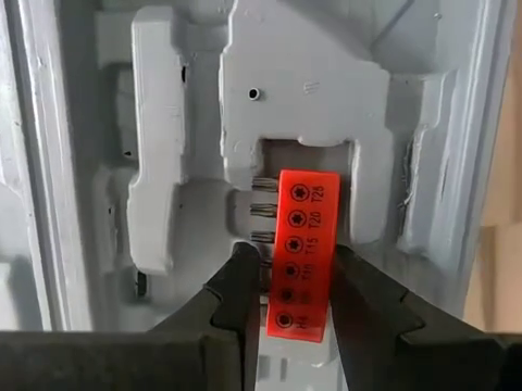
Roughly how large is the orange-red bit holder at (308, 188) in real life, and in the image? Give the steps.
Physical size ≈ 4.5 cm
Edges: (296, 339), (310, 172)
Apparent size = √((310 - 296)² + (339 - 172)²) = 168 px
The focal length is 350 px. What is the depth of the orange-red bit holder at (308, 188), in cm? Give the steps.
Distance from the camera = focal length · physical size / apparent size = 350 · 4.5 / 168 = 9.4 cm
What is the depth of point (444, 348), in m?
0.05
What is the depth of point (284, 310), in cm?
9.5
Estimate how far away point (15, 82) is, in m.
0.09
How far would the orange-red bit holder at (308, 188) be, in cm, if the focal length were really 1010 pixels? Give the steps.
Distance from the camera = focal length · physical size / apparent size = 1010 · 4.5 / 168 = 27.1 cm
